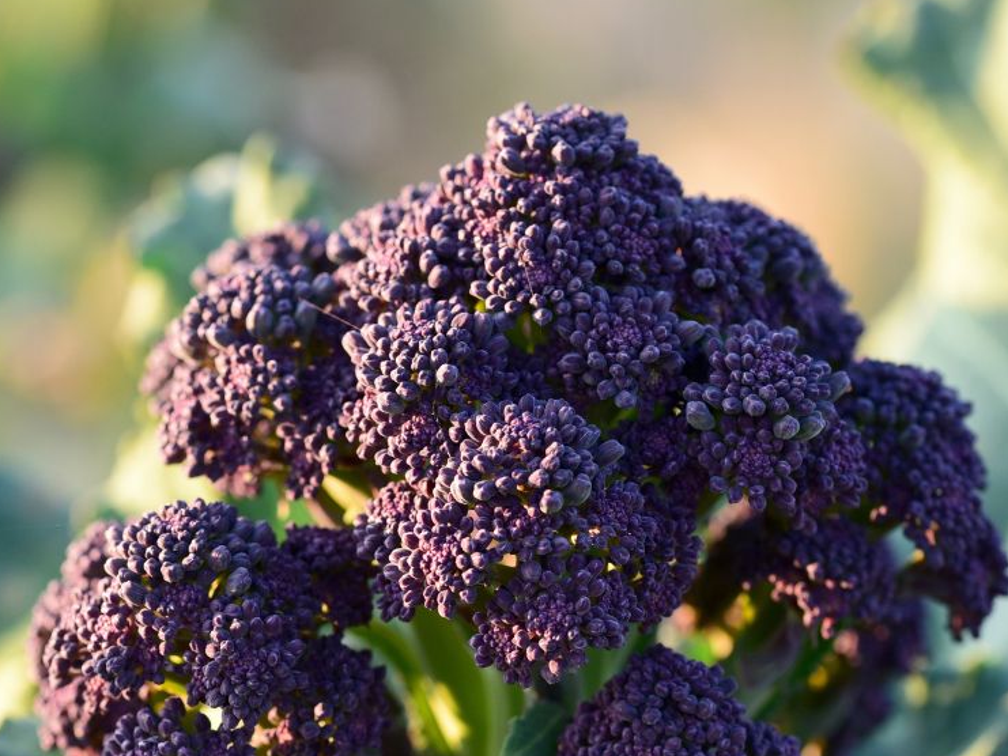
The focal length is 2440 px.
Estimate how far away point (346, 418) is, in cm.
36.0
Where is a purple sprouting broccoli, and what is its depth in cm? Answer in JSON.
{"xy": [546, 545], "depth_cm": 33.9}
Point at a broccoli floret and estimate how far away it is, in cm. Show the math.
Position in the image: (202, 661)
Opposite edges: (38, 705), (365, 617)
Span in pixels = sqrt((365 - 38)^2 + (705 - 617)^2) = 339 px
Actual span ≈ 5.0 cm
Depth = focal length * actual span / span in pixels = 2440 * 5.0 / 339 = 36.0 cm
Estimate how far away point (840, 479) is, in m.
0.36
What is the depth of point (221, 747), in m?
0.36
